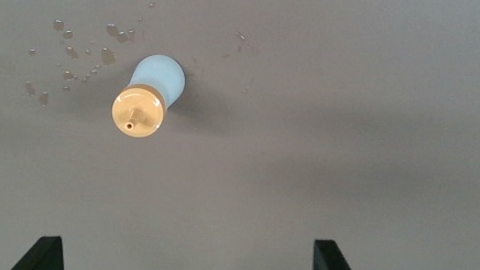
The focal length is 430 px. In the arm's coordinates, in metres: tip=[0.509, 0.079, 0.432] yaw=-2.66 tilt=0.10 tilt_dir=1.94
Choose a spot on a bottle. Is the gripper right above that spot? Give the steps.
Bottle: pixel (156, 85)
Where the gripper would land: (211, 68)
Offset right in the image ≈ -0.059 m
Offset up in the image ≈ 0.002 m
Image right, in the arm's axes = (cos(yaw), sin(yaw)) = (cos(-2.66), sin(-2.66)) = (-0.886, -0.463)
Image up, in the arm's axes = (-sin(yaw), cos(yaw)) = (0.463, -0.886)
Move = offset right × image right + offset up × image up = -0.059 × (-0.886, -0.463) + 0.002 × (0.463, -0.886) = (0.053, 0.026) m
Goal = tip + move = (0.509, 0.079) + (0.053, 0.026) = (0.562, 0.105) m
Distance to move = √(0.053² + 0.026²) = 0.059 m
Lined up (within 0.02 m)? 0.059 ≥ 0.02, so no
